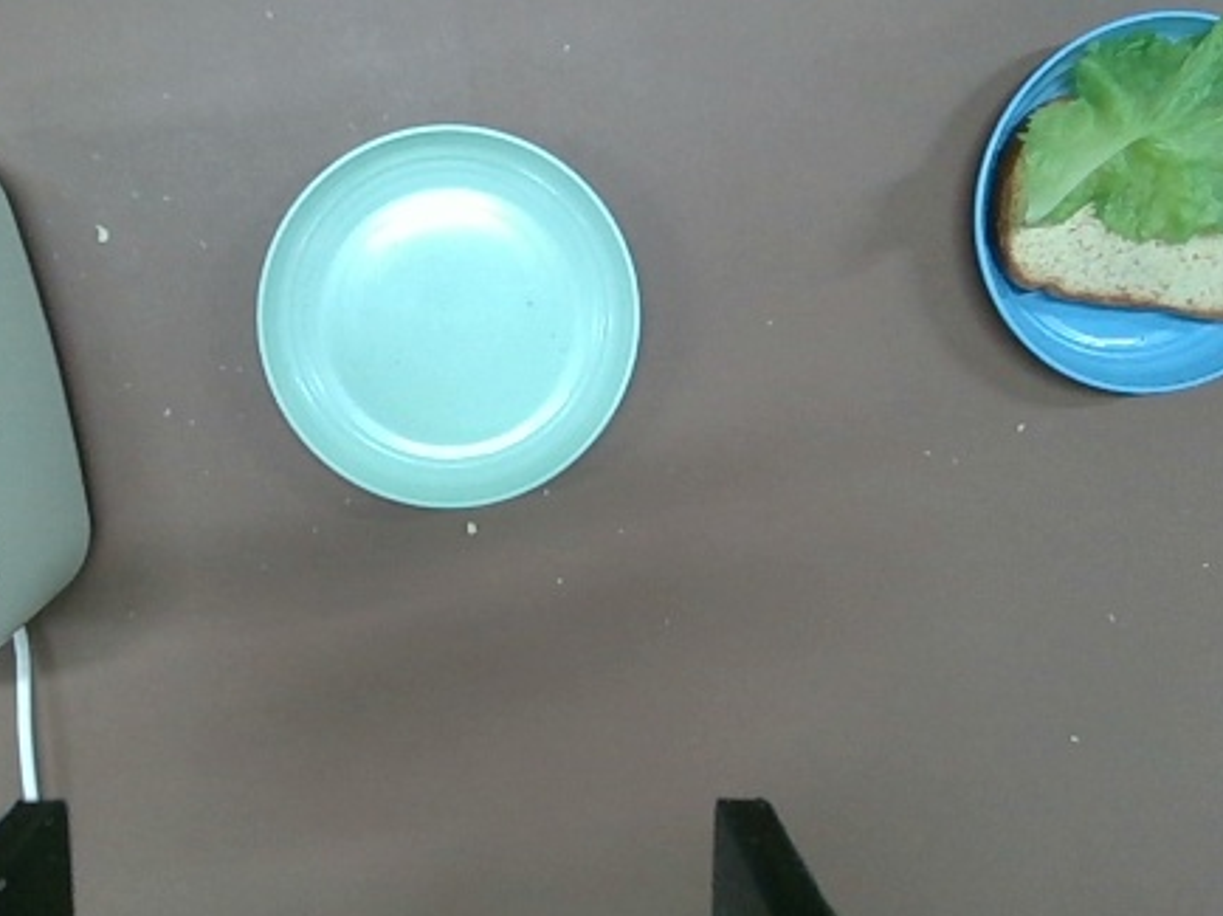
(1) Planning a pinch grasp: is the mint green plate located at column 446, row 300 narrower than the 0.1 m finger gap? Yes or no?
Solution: No.
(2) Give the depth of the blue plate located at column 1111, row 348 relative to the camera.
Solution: Approx. 0.590 m.
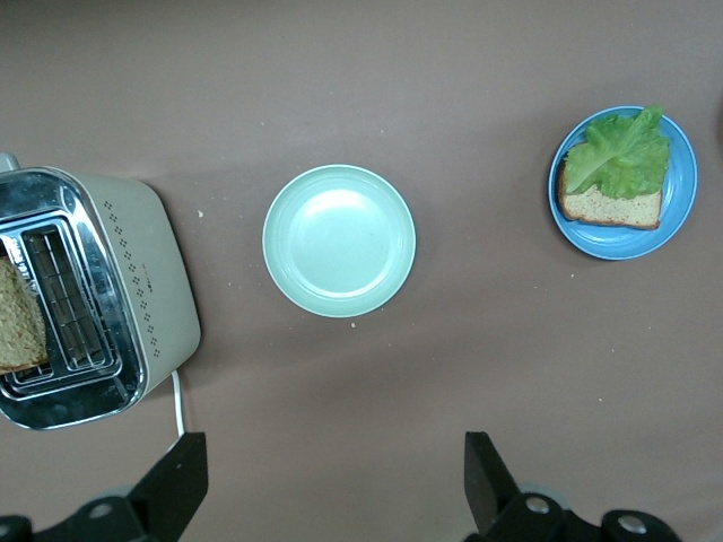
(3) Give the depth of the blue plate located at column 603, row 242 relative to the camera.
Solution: Approx. 0.587 m.
